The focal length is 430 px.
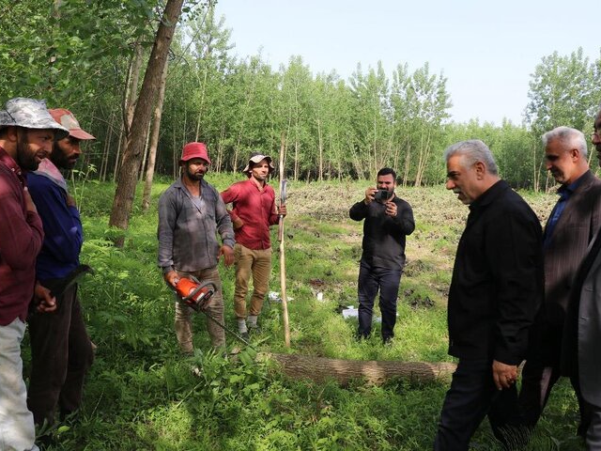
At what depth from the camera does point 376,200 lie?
555cm

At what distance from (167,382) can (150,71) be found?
4.38 metres

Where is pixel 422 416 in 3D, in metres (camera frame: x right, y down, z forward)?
(1.08, 1.70, 3.88)

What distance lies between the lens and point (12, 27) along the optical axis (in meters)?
6.50

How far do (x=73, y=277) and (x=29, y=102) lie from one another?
1.18 m

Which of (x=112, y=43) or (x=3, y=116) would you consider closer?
(x=3, y=116)

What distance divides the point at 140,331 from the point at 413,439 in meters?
2.86

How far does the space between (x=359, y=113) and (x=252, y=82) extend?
1010cm

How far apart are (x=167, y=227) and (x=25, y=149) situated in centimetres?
204

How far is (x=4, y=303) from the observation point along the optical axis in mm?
2296

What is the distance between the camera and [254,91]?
3354 centimetres

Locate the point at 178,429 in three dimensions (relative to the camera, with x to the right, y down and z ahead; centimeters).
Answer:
(-97, 163, 345)

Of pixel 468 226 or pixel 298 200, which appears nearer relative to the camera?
pixel 468 226

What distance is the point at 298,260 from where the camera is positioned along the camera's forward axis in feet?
34.1

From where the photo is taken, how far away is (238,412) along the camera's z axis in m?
3.65

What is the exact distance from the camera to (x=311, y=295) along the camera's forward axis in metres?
7.97

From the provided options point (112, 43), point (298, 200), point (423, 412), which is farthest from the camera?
point (298, 200)

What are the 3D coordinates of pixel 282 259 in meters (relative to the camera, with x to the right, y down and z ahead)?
(-0.23, 0.43, 5.42)

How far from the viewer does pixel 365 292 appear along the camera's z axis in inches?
223

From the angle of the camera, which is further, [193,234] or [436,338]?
[436,338]

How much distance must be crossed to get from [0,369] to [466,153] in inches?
118

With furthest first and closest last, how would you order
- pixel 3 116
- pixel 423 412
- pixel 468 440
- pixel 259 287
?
1. pixel 259 287
2. pixel 423 412
3. pixel 468 440
4. pixel 3 116

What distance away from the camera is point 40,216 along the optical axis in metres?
2.80
